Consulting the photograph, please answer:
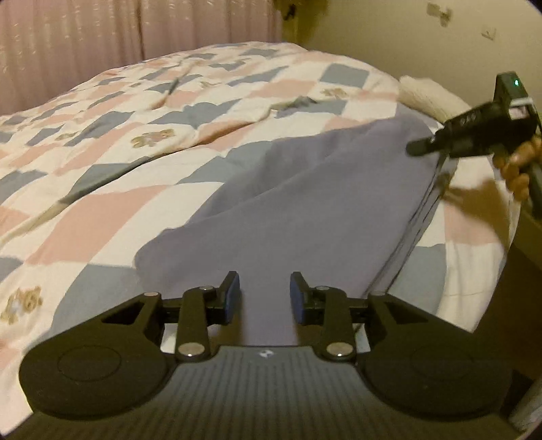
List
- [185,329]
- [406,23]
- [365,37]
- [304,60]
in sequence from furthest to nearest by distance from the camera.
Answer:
[365,37], [406,23], [304,60], [185,329]

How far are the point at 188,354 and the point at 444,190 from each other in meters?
0.36

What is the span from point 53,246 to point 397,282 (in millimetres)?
371

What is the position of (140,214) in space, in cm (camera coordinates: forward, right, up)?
(24.8, -13.4, 0.2)

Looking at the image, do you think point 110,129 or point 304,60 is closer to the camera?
point 110,129

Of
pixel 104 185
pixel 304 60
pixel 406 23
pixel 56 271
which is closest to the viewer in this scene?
pixel 56 271

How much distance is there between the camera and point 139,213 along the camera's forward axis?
0.25m

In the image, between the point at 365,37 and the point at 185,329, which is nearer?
the point at 185,329

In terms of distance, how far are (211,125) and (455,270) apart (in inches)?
17.39

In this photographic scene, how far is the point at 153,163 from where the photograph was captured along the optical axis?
0.35 metres

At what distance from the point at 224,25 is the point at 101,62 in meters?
0.92

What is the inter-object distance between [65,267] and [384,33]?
1967mm

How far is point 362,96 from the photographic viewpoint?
581 millimetres

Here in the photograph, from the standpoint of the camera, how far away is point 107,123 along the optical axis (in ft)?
1.54

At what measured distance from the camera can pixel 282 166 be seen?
28.3cm

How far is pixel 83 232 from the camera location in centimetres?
23.5

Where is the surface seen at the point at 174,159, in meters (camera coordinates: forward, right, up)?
(0.352, -0.135, 0.082)

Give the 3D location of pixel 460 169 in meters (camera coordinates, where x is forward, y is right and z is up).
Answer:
(0.351, 0.347, 0.082)

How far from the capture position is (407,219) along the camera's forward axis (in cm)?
20.2

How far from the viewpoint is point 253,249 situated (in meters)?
0.18

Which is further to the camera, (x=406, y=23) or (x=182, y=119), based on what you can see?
(x=406, y=23)

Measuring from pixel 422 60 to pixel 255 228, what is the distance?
1694 mm

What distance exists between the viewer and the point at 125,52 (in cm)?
122.6
